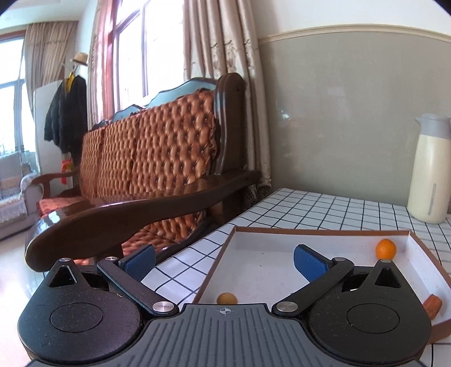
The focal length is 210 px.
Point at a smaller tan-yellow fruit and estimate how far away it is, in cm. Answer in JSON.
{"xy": [227, 298], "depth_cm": 23.3}
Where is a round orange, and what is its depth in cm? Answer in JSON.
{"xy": [385, 248], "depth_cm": 26.3}
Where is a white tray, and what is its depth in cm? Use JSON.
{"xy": [324, 240], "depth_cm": 32.0}
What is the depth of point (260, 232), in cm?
35.0
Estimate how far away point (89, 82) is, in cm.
145.9
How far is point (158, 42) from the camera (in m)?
1.098
